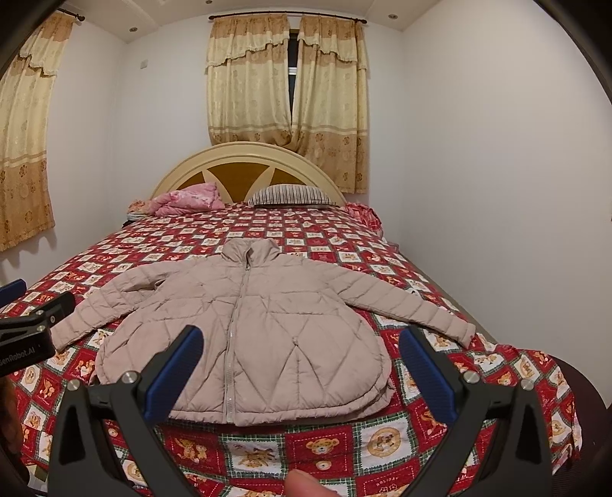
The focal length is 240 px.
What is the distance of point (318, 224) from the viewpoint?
3.990 ft

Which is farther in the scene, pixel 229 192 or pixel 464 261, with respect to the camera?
pixel 229 192

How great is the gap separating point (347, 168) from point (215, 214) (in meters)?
1.219

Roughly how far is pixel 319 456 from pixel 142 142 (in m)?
2.548

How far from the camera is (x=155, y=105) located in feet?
5.197

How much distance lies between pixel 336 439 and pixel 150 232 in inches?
46.34

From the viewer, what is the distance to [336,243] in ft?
2.950

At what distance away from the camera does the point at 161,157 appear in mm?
1771

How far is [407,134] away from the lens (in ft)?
5.912

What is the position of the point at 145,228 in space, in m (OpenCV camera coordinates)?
(-0.850, -0.189, 1.105)

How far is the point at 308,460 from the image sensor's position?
0.173m

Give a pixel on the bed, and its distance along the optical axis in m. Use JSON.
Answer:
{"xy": [268, 455], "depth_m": 0.176}

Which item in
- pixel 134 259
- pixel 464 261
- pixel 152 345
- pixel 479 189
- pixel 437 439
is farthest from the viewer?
pixel 464 261

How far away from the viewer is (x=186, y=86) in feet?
5.138

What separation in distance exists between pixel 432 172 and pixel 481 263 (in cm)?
84.5

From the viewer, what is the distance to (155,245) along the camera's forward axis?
808mm

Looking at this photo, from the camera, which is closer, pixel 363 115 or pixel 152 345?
pixel 152 345

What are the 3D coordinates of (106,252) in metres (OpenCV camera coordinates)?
(-0.770, -0.036, 0.714)
